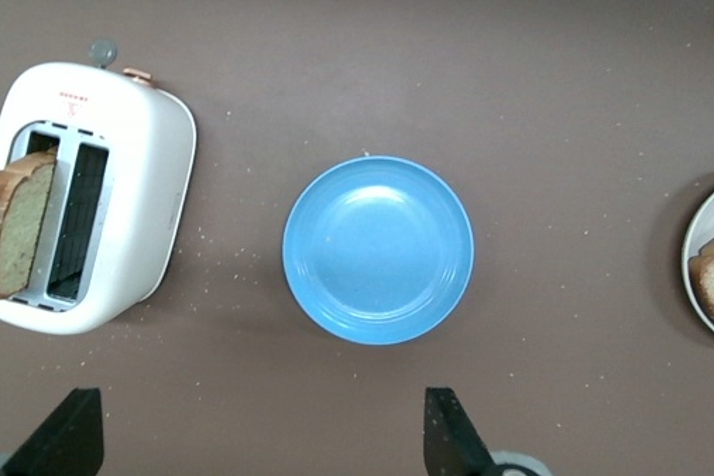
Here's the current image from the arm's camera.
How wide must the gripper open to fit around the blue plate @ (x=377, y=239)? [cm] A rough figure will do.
Somewhere near 20 cm.

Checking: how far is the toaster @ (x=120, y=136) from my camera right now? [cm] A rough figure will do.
Approximately 43 cm.

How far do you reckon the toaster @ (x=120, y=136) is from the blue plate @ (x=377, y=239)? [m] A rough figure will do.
It comes to 0.29 m.

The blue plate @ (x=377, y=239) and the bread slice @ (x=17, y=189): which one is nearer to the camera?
The nearer one is the bread slice.

